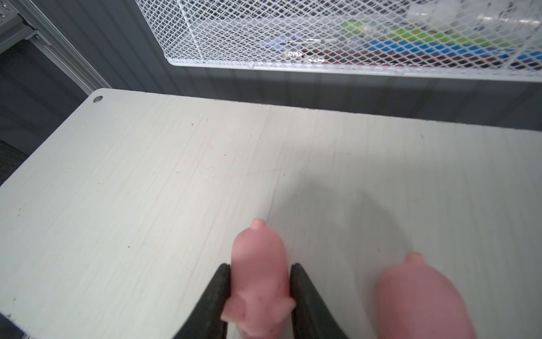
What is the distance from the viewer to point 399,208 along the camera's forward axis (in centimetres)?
11.3

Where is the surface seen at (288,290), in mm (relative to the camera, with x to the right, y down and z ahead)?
(12, 53, 86)

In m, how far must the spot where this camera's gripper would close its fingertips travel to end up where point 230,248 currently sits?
0.03

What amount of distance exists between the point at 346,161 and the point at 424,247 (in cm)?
6.1

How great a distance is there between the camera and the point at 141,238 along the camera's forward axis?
13.2cm

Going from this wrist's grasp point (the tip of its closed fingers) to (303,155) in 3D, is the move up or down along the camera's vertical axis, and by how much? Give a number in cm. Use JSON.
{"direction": "up", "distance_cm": 5.7}

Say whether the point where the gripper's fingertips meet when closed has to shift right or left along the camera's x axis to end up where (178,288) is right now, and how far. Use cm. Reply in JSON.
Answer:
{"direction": "left", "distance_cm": 4.8}

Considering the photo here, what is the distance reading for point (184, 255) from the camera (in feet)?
0.40

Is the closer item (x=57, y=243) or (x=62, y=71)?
(x=57, y=243)

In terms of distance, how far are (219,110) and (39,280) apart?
0.575 feet

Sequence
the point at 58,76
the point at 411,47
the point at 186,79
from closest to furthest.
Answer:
1. the point at 411,47
2. the point at 186,79
3. the point at 58,76

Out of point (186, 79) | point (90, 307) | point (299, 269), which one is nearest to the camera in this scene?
point (299, 269)

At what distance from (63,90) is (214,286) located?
0.67 m

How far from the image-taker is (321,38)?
7.51 inches

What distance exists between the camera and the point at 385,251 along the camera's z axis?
10.4 cm

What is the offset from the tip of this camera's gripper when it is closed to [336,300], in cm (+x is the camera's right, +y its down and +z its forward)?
(3.9, 1.4, 0.2)

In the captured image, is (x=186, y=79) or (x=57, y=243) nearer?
(x=57, y=243)

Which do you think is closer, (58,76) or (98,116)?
(98,116)

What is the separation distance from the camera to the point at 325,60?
7.04 inches

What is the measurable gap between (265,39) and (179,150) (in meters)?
0.14

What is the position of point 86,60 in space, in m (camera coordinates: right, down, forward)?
(-0.445, -0.251, 0.482)

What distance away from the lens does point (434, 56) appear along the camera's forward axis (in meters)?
0.15

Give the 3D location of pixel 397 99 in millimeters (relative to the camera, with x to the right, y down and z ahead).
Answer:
(233, -105, 324)

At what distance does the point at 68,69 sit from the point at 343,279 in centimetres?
70.7

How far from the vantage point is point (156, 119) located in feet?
0.64

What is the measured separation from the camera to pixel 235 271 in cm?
8.6

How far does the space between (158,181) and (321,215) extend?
127mm
